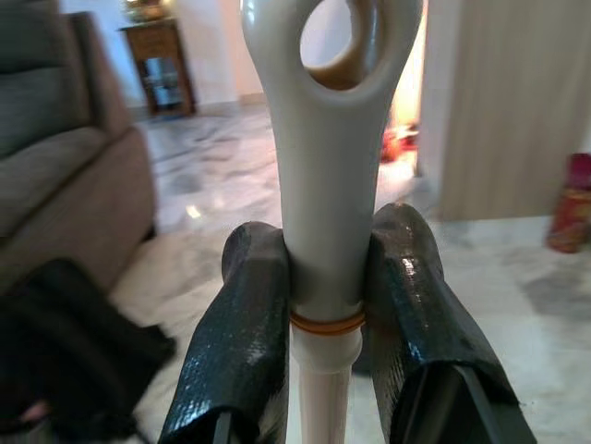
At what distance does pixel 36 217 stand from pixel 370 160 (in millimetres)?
1032

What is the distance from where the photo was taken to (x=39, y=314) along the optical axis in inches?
32.73

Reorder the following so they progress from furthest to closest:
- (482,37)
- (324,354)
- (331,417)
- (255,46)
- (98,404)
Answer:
(482,37), (98,404), (331,417), (324,354), (255,46)

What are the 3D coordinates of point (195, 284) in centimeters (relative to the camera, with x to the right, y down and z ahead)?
(-35.4, 22.2, 129.9)

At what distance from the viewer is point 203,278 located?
132.3 cm

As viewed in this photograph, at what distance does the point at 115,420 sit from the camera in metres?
0.874

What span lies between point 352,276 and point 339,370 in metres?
0.040

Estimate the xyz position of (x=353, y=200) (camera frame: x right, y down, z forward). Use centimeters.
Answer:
(1.1, -0.4, 7.6)

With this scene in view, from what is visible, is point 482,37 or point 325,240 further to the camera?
point 482,37

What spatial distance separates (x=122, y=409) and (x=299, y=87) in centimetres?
103.6

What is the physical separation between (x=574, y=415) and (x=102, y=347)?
3.542ft

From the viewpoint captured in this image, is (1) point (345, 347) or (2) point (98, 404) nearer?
(1) point (345, 347)

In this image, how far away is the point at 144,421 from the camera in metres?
0.917

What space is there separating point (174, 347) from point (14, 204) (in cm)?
54.3

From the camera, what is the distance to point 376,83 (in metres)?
0.065

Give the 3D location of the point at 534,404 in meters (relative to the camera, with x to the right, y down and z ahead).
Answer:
(0.532, 0.416, 0.847)

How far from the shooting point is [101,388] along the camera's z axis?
2.849ft

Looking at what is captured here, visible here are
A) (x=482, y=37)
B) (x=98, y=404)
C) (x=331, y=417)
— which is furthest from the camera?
(x=482, y=37)

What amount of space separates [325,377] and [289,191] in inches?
2.57

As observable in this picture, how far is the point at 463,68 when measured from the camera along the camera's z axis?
113.1 centimetres

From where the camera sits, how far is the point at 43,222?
0.904 m

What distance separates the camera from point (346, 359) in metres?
0.108

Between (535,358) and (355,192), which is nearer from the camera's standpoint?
(355,192)
